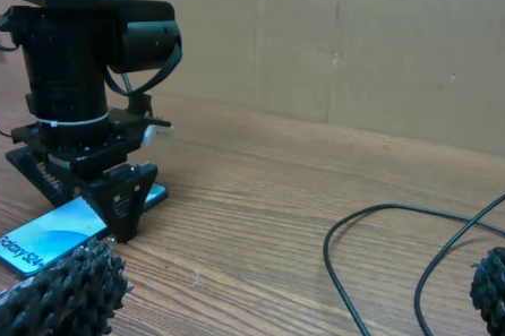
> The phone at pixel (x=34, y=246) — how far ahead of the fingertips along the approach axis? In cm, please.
19 cm
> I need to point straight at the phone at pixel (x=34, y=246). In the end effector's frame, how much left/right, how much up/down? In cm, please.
25 cm to the left and 16 cm down
